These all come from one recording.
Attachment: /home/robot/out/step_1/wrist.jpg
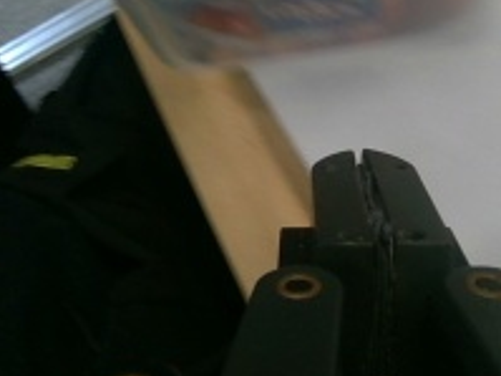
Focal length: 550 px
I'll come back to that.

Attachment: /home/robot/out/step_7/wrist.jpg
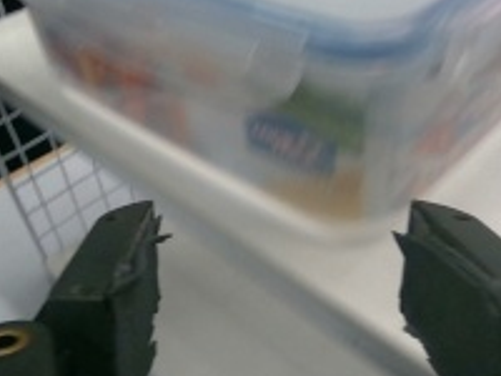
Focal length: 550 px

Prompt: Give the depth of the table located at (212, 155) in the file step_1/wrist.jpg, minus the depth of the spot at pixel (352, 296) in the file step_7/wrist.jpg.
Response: 1.7 in

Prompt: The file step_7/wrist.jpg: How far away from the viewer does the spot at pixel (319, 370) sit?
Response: 13.3 in

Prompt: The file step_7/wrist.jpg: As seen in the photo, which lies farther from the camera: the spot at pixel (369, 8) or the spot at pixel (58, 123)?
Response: the spot at pixel (58, 123)

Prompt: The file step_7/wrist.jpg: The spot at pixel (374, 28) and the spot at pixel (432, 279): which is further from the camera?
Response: the spot at pixel (374, 28)

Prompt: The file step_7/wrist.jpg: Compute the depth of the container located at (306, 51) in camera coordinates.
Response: 5.1 in

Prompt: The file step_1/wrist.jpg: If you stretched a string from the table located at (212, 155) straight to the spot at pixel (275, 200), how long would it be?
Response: 1.2 in

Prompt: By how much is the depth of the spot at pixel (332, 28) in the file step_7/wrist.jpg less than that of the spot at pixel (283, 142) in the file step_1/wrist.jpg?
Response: 2.2 in

